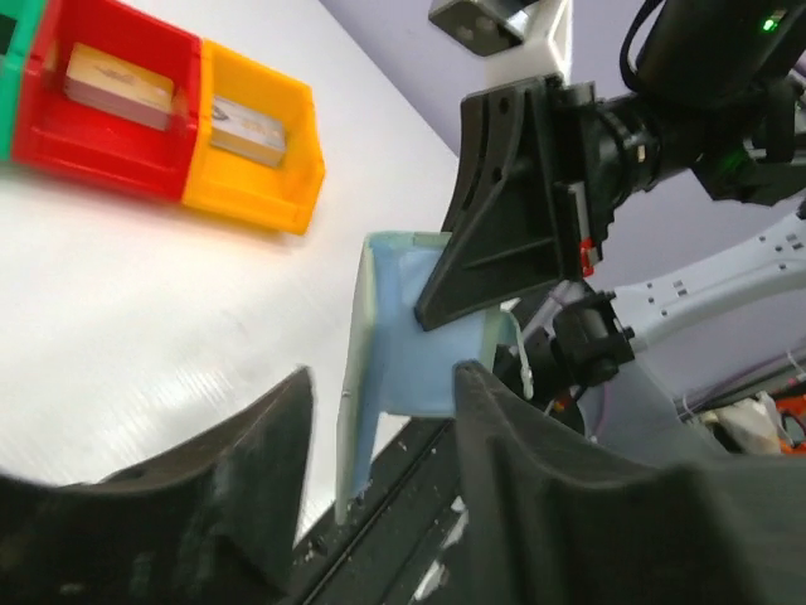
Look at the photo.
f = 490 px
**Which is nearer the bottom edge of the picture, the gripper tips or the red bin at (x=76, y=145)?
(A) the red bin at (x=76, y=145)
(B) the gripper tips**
B

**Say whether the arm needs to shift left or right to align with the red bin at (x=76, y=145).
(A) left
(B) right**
A

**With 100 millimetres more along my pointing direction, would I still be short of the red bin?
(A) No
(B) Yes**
B

